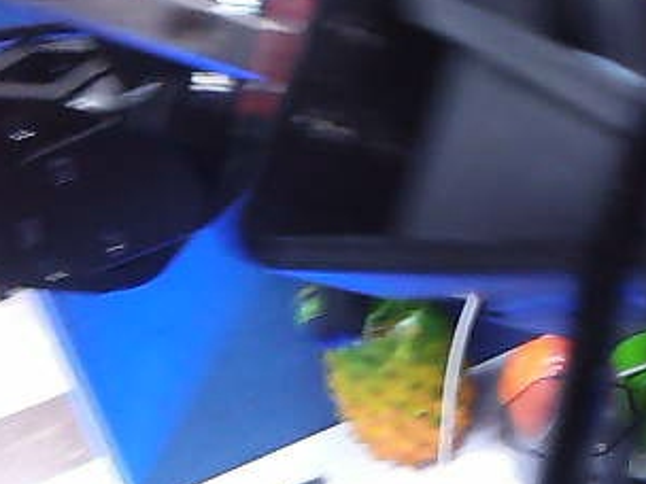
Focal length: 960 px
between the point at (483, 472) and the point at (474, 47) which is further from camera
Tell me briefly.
I'd go with the point at (483, 472).

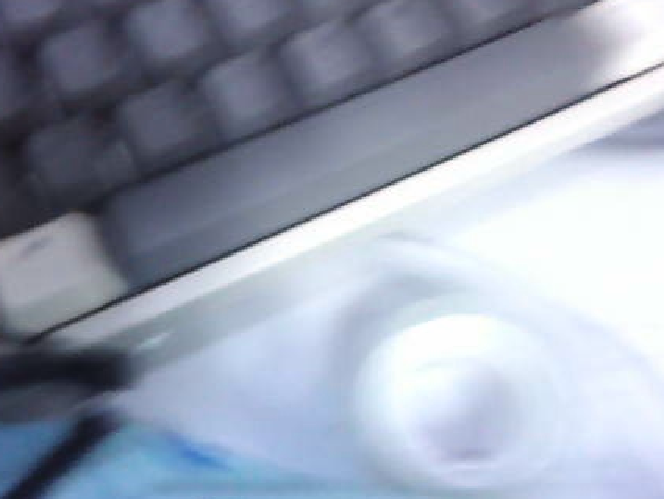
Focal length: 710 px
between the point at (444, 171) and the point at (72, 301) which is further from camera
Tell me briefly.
I'd go with the point at (444, 171).

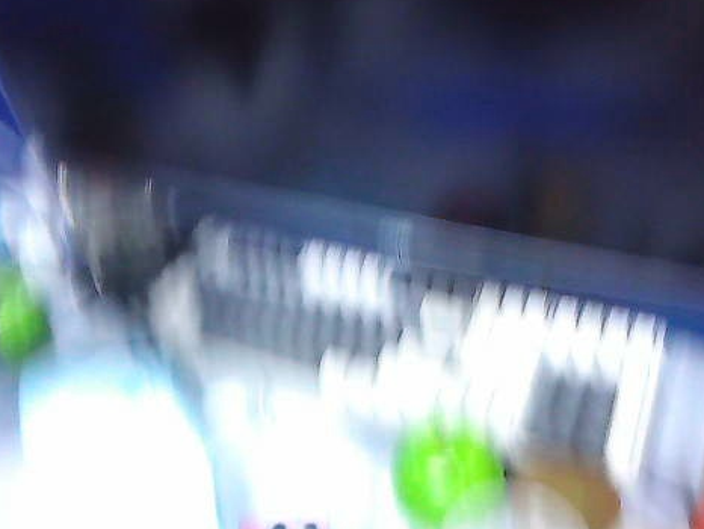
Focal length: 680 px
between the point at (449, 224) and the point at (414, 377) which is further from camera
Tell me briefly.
I'd go with the point at (414, 377).

